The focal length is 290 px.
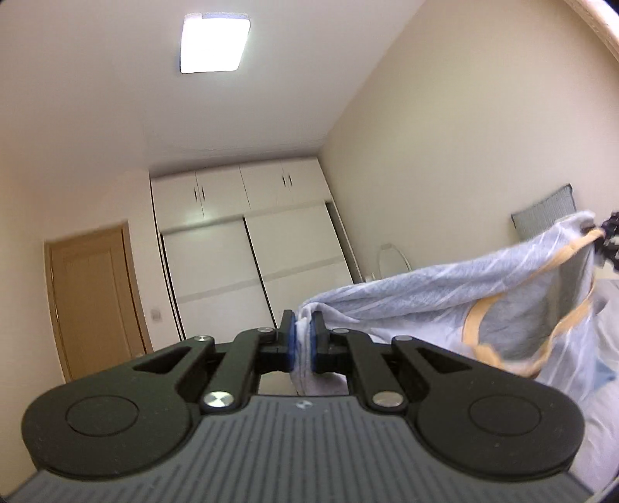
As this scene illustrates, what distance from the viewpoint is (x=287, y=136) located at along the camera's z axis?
2.59 metres

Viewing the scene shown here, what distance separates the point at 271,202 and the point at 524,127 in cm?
218.9

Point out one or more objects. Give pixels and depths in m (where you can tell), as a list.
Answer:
- white wardrobe (248,248): 2.449 m
- ceiling lamp (214,43): 1.240 m
- wooden door (92,294): 1.823 m
- bed (595,426)
- light grey striped garment (457,294)
- grey pillow (545,213): 1.073 m

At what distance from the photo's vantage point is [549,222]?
1.04 metres

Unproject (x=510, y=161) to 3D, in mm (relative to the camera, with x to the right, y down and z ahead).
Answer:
(1174, -500, 1279)

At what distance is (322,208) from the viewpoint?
2885 mm

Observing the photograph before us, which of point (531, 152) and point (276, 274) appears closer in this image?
point (531, 152)

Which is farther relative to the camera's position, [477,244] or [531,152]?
[477,244]

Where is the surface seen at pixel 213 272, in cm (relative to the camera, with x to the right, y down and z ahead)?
(-73.8, 19.2, 226.1)

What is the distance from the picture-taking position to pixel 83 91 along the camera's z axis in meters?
1.25

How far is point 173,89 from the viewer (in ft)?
5.36

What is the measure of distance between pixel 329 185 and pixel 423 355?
300.5 cm

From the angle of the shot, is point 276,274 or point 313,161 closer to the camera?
point 276,274

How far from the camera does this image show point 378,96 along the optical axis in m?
2.11

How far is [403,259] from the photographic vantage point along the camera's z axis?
2218 millimetres

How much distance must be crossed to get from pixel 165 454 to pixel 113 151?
251.0cm

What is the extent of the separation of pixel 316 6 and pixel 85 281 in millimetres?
2651

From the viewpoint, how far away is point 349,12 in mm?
1479
